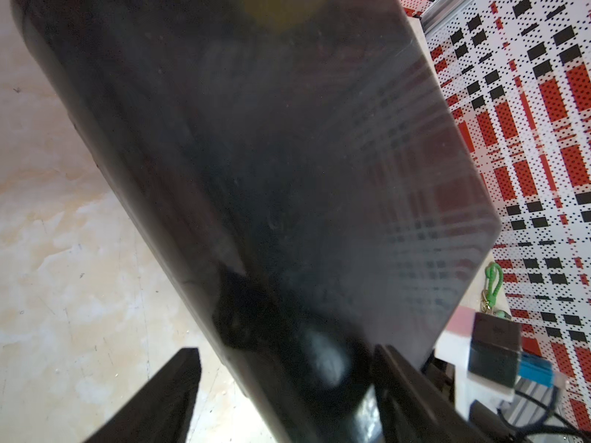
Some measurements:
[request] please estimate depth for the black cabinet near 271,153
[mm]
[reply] 97
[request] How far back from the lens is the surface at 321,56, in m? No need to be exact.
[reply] 0.12
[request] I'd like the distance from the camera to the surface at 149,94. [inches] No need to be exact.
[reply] 3
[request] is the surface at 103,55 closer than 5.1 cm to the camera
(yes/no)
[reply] no
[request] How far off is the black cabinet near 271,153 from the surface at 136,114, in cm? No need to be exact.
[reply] 5
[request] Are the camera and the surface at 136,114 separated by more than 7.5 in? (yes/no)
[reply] no
